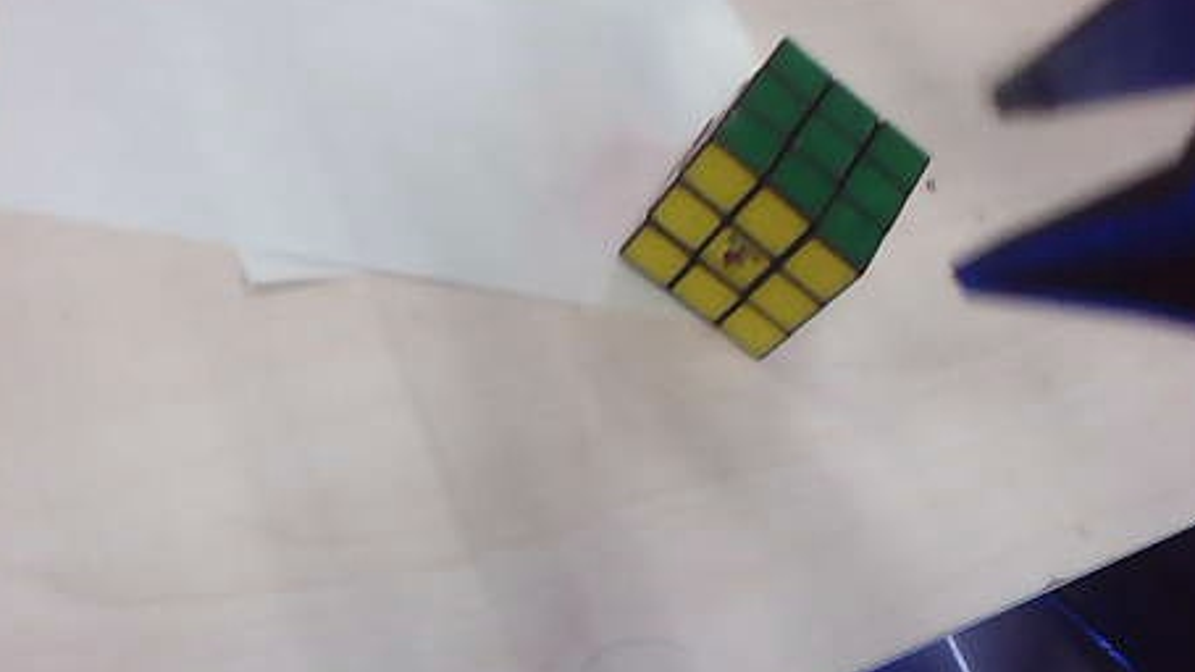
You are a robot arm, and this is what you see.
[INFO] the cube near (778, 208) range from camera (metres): 0.33
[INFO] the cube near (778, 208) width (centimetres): 8
